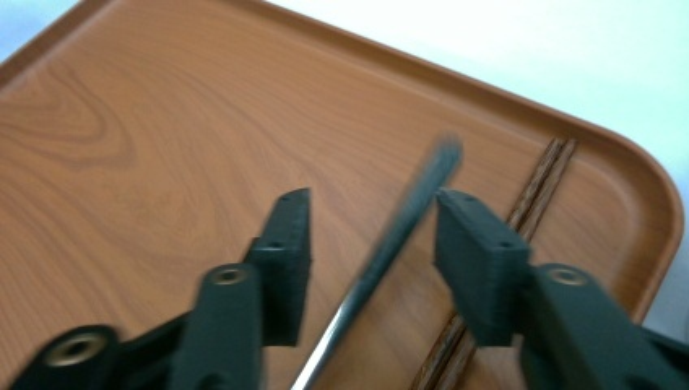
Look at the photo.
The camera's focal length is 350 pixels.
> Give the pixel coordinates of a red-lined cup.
I can't spot any red-lined cup.
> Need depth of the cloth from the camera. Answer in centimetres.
No cloth in view, so I can't say.
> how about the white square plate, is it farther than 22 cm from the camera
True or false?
The camera can't see the white square plate from here.
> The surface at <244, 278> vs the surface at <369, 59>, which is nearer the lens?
the surface at <244, 278>
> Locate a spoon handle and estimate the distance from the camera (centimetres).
<390, 244>, 14.1 cm
